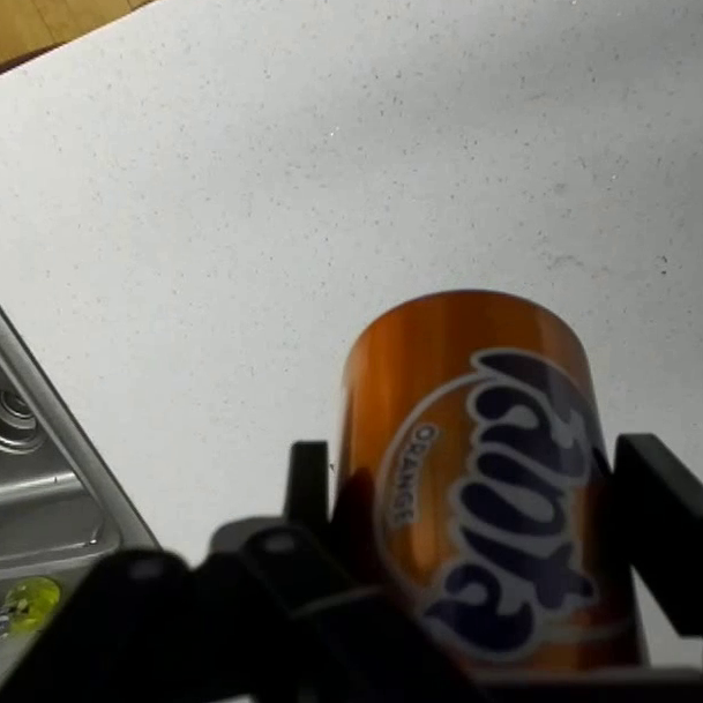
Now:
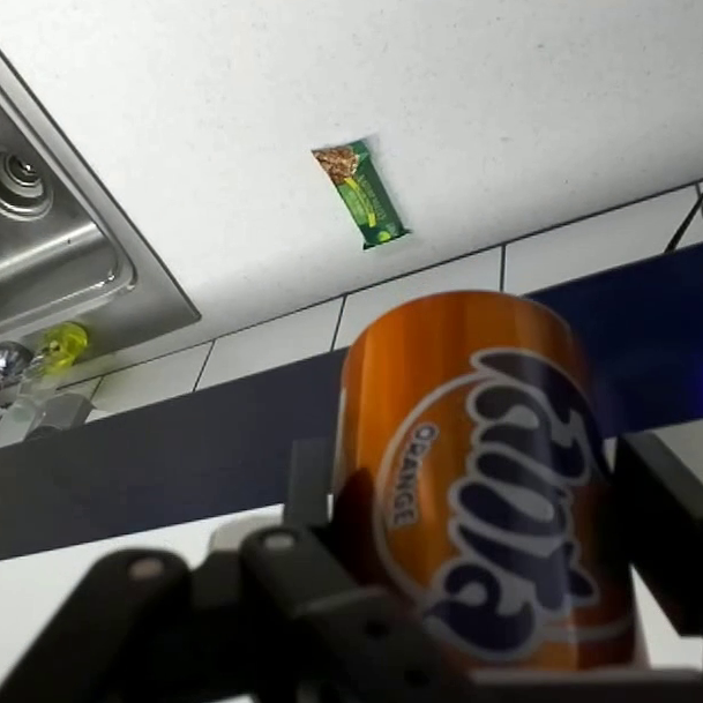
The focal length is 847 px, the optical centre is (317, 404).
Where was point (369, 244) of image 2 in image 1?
hidden
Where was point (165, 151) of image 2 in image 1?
[171, 431]
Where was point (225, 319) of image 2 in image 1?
hidden
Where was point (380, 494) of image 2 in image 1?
moved
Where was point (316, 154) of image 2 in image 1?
hidden
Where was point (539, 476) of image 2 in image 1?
moved
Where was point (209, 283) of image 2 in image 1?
hidden
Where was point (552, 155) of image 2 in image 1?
hidden
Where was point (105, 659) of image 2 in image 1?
on the gripper
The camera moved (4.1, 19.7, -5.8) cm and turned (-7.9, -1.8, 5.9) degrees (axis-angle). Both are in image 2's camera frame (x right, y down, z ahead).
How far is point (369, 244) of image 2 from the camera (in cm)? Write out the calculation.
In image 1: hidden, so can't triangulate
Depth ≈ 95.2 cm
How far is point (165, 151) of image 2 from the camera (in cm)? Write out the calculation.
In image 1: (171, 431)
Lens distortion: small
Corrected for the turn = (171, 431) rotated by (7.9, 1.8, -5.9) degrees = (195, 328)
Shift in y = 328 − 151 = 177 px
Pixels from centre = 328 − 404 = -76 px
Depth = (focal length × move down − pixels from centre × move ahead) / shift = (847 × 19.7 − (-76) × (-5.8)) / 177 = (16685.9 − 440.8) / 177 = 16245.1 / 177 = 91.8 cm
